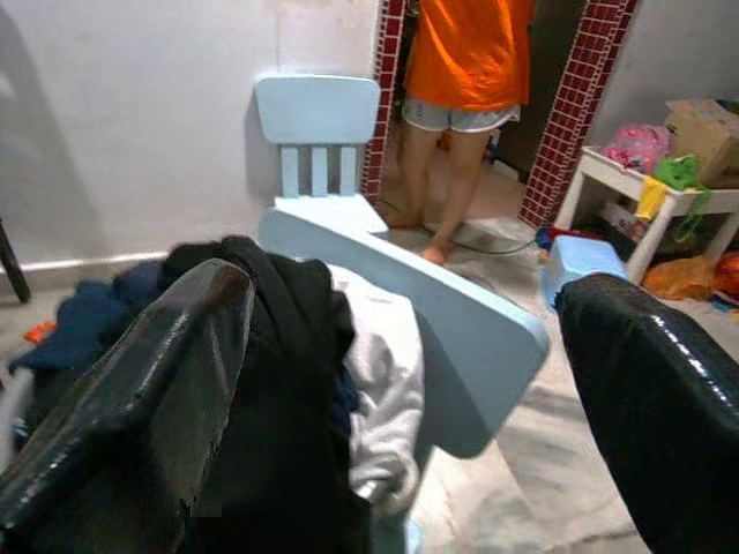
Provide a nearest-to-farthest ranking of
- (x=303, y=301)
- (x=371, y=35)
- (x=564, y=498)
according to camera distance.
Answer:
(x=303, y=301) → (x=564, y=498) → (x=371, y=35)

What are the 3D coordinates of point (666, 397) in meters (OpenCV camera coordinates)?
(0.044, 0.018, 0.067)

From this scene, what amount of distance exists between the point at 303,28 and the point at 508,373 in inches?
46.78

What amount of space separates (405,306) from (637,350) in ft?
1.307

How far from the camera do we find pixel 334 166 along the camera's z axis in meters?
1.482

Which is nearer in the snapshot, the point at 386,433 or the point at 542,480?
the point at 386,433

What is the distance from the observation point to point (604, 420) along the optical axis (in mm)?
84

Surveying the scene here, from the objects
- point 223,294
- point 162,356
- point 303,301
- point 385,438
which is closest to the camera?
point 162,356

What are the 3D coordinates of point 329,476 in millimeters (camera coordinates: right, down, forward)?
(-20, 111, 251)

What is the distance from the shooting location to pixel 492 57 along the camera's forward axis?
1.340m

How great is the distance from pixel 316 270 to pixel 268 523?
0.521 feet

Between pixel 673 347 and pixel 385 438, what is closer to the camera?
pixel 673 347

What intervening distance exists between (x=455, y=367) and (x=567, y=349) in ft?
1.276

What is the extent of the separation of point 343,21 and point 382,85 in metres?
0.216

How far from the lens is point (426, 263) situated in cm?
48.9

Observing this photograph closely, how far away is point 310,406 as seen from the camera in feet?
0.841

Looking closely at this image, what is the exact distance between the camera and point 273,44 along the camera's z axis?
1.281 meters

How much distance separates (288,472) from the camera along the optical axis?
24.2 centimetres

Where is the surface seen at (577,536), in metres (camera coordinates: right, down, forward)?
(0.433, 0.541, 0.940)

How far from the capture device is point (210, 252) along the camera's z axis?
360mm

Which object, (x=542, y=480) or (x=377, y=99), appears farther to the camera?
(x=377, y=99)

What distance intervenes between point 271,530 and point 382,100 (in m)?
1.398

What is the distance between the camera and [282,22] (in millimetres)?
1263
